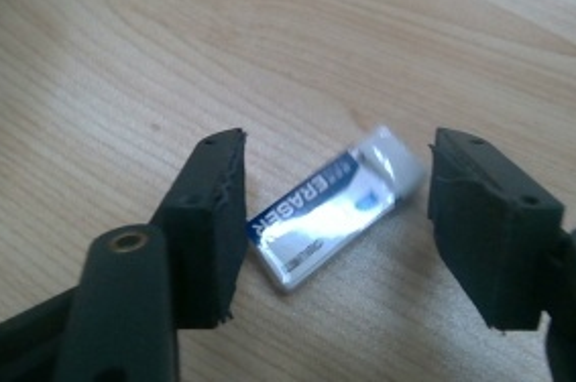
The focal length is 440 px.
[request] Determine the physical width of the small eraser at (332, 202). Tell me briefly.
[reply] 1.7 centimeters or so.
[request] What is the true length of the small eraser at (332, 202), not its size in pixels? Tell me briefly.
[reply] That's around 4.4 centimeters.
